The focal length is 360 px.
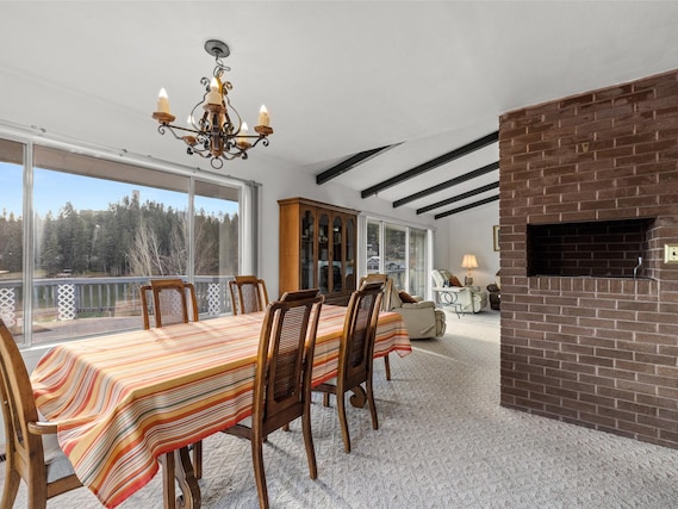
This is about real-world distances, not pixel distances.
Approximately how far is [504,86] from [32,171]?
3.28 m

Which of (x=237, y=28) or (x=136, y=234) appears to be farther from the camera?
(x=136, y=234)

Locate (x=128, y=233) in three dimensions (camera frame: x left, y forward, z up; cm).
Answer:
(181, 303, 18)

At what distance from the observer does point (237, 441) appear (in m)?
2.29

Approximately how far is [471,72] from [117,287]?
10.2ft

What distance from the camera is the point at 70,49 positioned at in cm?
199

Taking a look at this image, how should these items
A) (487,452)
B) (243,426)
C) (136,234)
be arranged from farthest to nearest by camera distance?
(136,234) → (487,452) → (243,426)

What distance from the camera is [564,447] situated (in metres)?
2.23

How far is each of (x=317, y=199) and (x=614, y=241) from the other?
3.29 meters

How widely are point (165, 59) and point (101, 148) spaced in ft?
3.59

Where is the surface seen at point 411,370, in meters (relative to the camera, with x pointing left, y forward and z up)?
(-0.75, 3.70, -1.19)

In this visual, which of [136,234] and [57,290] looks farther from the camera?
[136,234]

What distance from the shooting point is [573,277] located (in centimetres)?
259

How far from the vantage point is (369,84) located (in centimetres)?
241

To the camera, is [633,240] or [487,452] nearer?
[487,452]

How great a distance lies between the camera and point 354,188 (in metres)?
5.73

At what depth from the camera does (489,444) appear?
2.26m

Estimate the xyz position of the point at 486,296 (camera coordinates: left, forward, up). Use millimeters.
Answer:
(-3228, 7864, -912)

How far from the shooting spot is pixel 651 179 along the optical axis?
2301 mm

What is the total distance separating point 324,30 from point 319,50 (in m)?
0.17

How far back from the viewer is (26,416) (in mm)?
1247

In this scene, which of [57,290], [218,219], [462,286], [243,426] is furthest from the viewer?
[462,286]

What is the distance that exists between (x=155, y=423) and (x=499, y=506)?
5.24ft
